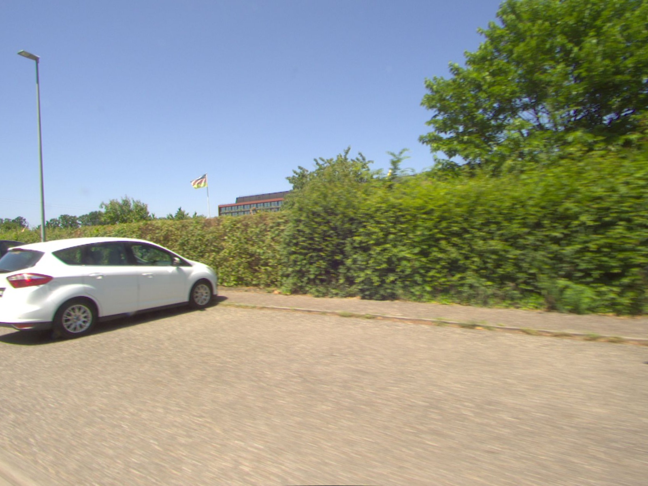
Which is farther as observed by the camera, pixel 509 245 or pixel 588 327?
pixel 509 245

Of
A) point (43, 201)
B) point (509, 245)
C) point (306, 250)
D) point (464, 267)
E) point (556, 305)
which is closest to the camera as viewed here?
point (556, 305)

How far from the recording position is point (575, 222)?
671 centimetres

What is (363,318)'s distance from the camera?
23.2ft

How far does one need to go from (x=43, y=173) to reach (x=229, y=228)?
9.26 m

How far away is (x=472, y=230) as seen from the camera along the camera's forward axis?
7627 millimetres

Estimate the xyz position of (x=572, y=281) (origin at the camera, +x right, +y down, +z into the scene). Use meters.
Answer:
(4.29, 0.64, 6.79)

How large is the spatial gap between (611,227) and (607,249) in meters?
0.36

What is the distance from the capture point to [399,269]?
837 cm

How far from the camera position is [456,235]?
788 cm

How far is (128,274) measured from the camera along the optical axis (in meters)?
7.40

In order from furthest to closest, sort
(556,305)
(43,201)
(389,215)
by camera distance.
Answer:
1. (43,201)
2. (389,215)
3. (556,305)

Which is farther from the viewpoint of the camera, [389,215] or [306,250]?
[306,250]

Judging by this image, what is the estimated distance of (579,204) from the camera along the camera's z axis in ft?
22.7

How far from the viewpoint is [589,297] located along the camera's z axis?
655 cm

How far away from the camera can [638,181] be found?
6.54 m

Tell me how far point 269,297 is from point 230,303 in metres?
0.96

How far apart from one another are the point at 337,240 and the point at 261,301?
2.18 m

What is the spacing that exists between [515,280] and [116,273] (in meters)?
7.29

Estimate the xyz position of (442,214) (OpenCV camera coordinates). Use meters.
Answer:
(2.40, -0.56, 8.01)

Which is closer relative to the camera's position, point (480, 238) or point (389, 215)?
point (480, 238)

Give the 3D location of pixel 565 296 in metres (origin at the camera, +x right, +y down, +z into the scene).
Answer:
(4.22, 0.89, 6.84)

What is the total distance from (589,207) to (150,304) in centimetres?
811
